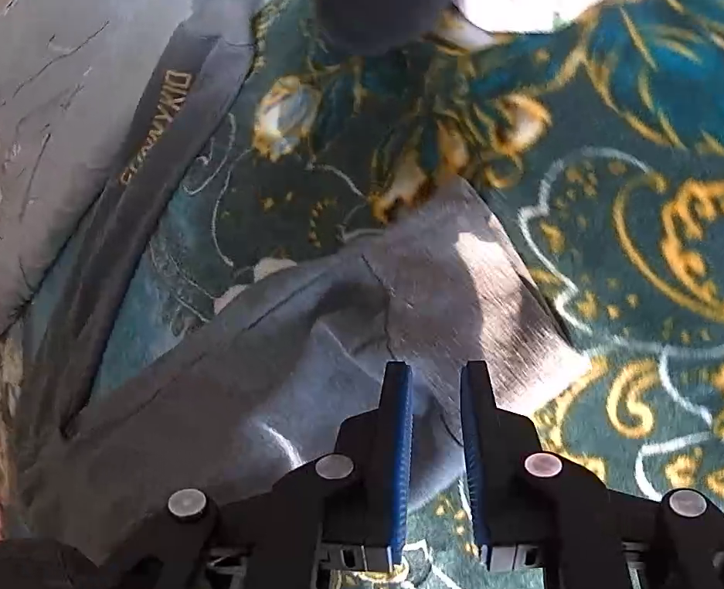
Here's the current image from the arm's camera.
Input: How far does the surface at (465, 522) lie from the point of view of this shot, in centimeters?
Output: It's about 18.2 cm away.
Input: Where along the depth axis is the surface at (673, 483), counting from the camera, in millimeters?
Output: I'd estimate 134 mm.
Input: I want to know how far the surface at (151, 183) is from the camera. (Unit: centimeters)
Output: It's about 42.3 cm away.
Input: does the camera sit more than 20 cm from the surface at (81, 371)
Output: yep
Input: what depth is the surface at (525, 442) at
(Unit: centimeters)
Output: Roughly 8.8 cm.
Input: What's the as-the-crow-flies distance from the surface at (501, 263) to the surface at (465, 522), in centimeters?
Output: The distance is about 11.2 cm.
